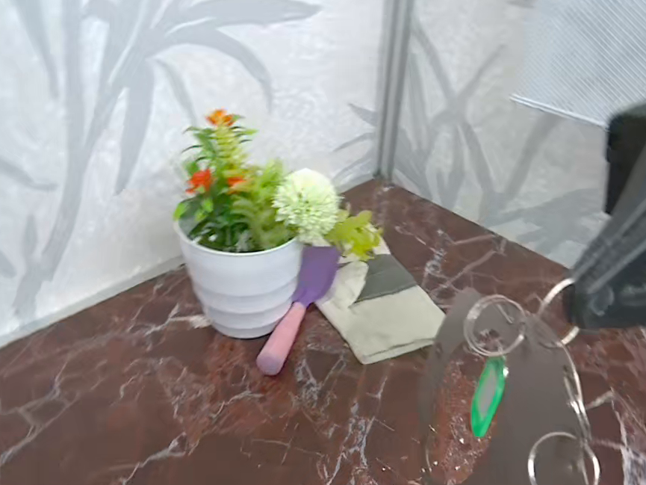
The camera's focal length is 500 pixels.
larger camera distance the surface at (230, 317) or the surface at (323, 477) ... The surface at (230, 317)
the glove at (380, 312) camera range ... 58.6 centimetres
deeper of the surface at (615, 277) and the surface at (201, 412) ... The surface at (201, 412)
